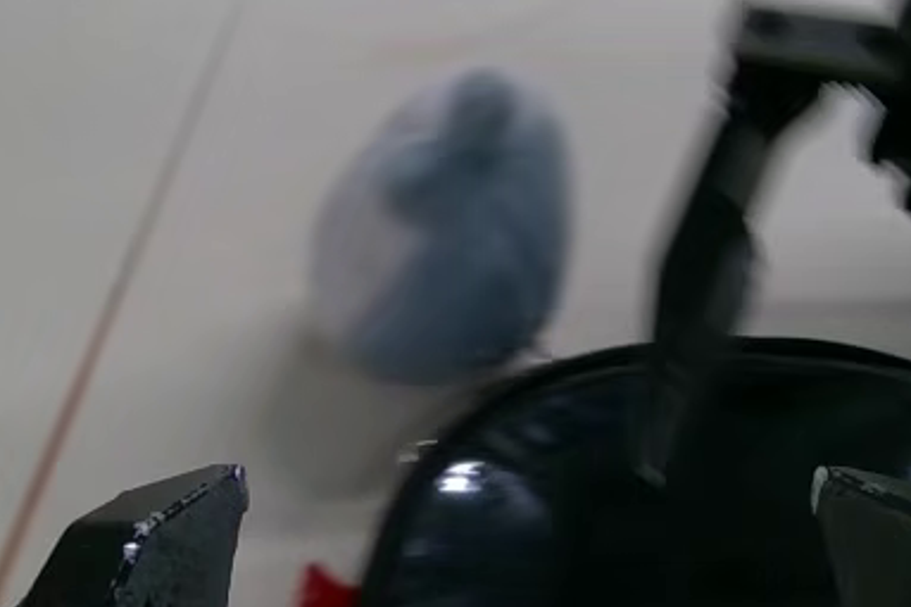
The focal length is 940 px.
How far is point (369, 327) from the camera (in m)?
0.252
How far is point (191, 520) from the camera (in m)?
0.086
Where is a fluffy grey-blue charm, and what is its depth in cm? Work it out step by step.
Position in the image: (441, 251)
Endpoints: (440, 86), (440, 382)
Span in the image = 382 − 86 = 296 px
Actual span ≈ 7.6 cm
Depth = focal length × actual span ÷ span in the image = 940 × 7.6 ÷ 296 = 24.1 cm
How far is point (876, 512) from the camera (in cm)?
9.0
